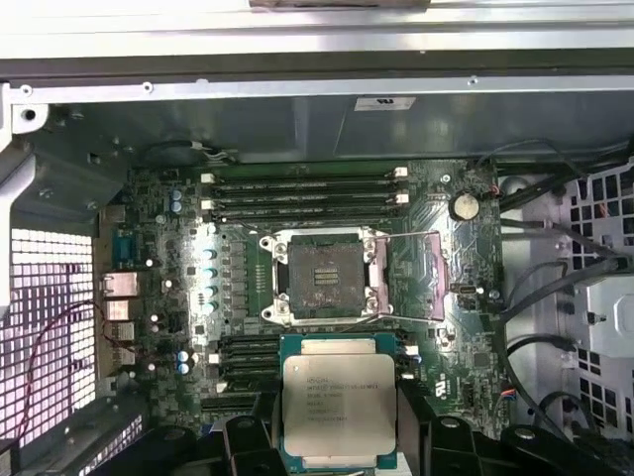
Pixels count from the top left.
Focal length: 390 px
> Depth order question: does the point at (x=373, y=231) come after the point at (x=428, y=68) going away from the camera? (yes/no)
yes
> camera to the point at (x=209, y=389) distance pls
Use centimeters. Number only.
30.6
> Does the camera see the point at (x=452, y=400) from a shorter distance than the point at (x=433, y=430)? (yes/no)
no
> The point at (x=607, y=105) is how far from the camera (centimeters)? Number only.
19.3
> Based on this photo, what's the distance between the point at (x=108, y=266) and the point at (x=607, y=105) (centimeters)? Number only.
32.5
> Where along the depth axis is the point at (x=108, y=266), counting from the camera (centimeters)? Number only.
28.8
